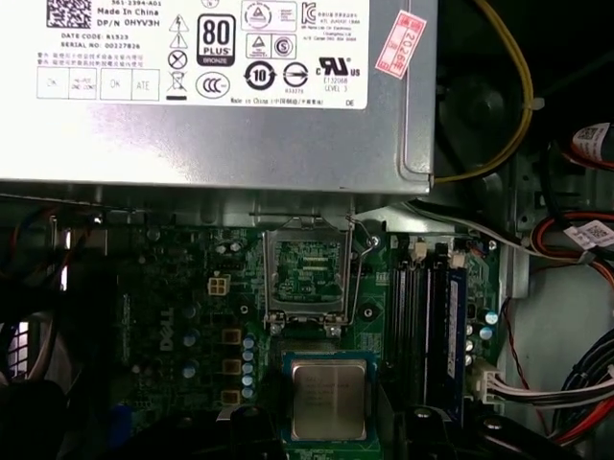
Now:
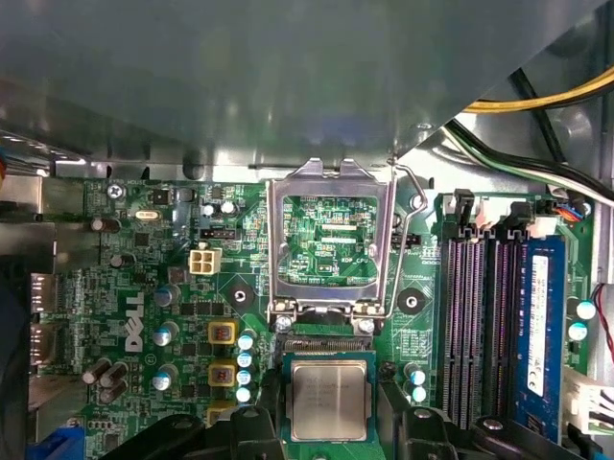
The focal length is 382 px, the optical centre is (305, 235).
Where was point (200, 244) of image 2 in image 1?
[215, 272]
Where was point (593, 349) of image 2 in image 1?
[502, 345]
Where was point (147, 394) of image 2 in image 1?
[176, 381]
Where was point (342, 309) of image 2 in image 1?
[318, 318]
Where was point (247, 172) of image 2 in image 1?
[249, 218]
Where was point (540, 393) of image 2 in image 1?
[453, 376]
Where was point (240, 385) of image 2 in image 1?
[245, 374]
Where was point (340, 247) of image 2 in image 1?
[316, 273]
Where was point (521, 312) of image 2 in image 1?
[445, 320]
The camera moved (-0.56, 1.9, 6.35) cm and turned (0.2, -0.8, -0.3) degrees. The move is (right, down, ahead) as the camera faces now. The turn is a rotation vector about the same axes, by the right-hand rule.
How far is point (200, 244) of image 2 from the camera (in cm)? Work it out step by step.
In image 1: (215, 272)
Lens distortion: small
Without the rotation = (215, 272) rotated by (-0.2, 0.8, 0.3) degrees = (220, 273)
Shift in y = 273 - 244 = 29 px
Pixels from centre = 273 - 235 = 38 px
Depth = (focal length * move down - pixels from centre * move ahead) / shift = (382 * 1.9 - 38 * 6.35) / 29 = (725.8 - 241.3) / 29 = 484.5 / 29 = 16.7 cm
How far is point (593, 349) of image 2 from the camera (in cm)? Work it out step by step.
In image 1: (502, 345)
Lens distortion: small
Without the rotation = (502, 345) rotated by (-0.2, 0.8, 0.3) degrees = (508, 348)
Shift in x = 508 - 593 = -85 px
Pixels from centre = 508 - 305 = 203 px
Depth = (focal length * move right - pixels from centre * move ahead) / shift = (382 * (-0.56) - 203 * 6.35) / (-85) = (-213.92 - 1289.05) / (-85) = -1502.97 / (-85) = 17.7 cm
